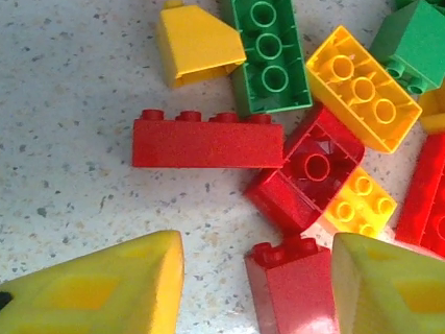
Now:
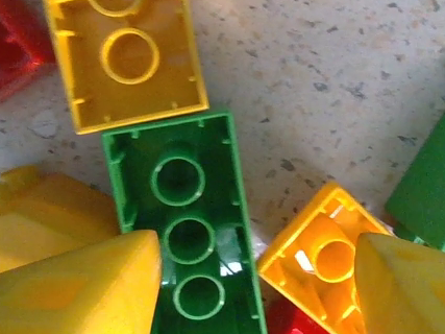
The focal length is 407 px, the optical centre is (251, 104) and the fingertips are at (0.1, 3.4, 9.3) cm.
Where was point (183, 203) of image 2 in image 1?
[266, 26]
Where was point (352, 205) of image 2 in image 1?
[348, 35]
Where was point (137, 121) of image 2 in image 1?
out of view
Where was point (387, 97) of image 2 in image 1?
[354, 7]
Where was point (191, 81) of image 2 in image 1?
out of view
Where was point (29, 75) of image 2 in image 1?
out of view
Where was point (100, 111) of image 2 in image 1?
out of view
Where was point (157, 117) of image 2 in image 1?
out of view
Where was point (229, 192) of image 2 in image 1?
[289, 22]
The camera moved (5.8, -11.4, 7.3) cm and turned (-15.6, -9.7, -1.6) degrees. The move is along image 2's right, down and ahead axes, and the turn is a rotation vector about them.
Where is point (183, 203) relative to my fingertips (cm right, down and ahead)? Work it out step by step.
In image 1: (266, 26)
Lens distortion: small
Without the rotation = (266, 26) rotated by (15.6, 9.7, 1.6) degrees = (346, -101)
Parallax in y = -101 − 203 = -304 px
Pixels from centre = -101 − 104 = -205 px
Depth = (focal length × move down − pixels from centre × move ahead) / parallax = (407 × (-11.4) − (-205) × 7.3) / (-304) = (-4639.8 − (-1496.5)) / (-304) = -3143.3 / (-304) = 10.3 cm
Right of the camera = (x − centre x) × depth / focal length = (183 − 251) × 10.3 / 407 = -1.7 cm
Down from the camera = (y − centre y) × depth / focal length = (203 − 104) × 10.3 / 407 = 2.5 cm
Offset = (right, down, depth) − fingertips = (-1.7, 2.5, 10.3) − (0.1, 3.4, 9.3) = (-1.8, -0.9, 1.0) cm
Between the fingers? maybe
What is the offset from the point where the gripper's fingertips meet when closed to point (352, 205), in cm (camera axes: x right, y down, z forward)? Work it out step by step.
In image 1: (348, 35)
Lens distortion: small
Without the rotation = (348, 35) rotated by (15.6, 9.7, 1.6) degrees = (442, -92)
Parallax in y = -92 − 205 = -297 px
Pixels from centre = -92 − 104 = -196 px
Depth = (focal length × move down − pixels from centre × move ahead) / parallax = (407 × (-11.4) − (-196) × 7.3) / (-297) = (-4639.8 − (-1430.8)) / (-297) = -3209 / (-297) = 10.8 cm
Right of the camera = (x − centre x) × depth / focal length = (352 − 251) × 10.8 / 407 = 2.7 cm
Down from the camera = (y − centre y) × depth / focal length = (205 − 104) × 10.8 / 407 = 2.7 cm
Offset = (right, down, depth) − fingertips = (2.7, 2.7, 10.8) − (0.1, 3.4, 9.3) = (2.6, -0.7, 1.5) cm
Between the fingers? no
